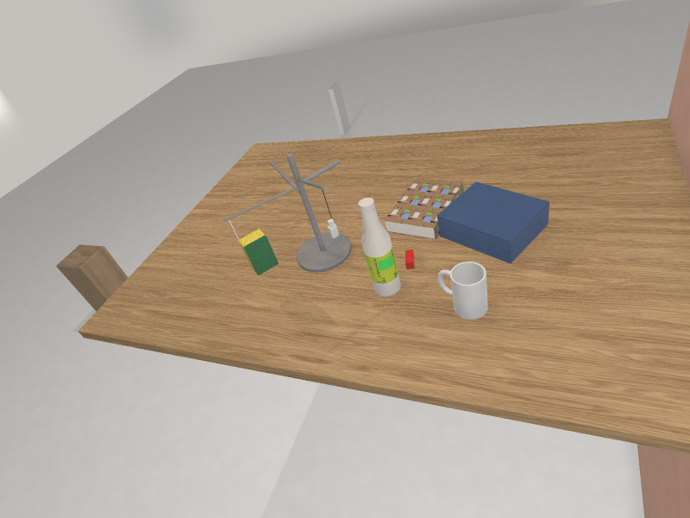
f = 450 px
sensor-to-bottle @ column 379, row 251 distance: 2.9 ft
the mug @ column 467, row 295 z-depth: 2.7 ft
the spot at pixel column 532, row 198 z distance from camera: 3.3 ft
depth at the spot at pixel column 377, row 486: 4.7 ft
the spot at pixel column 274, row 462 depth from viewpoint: 5.2 ft
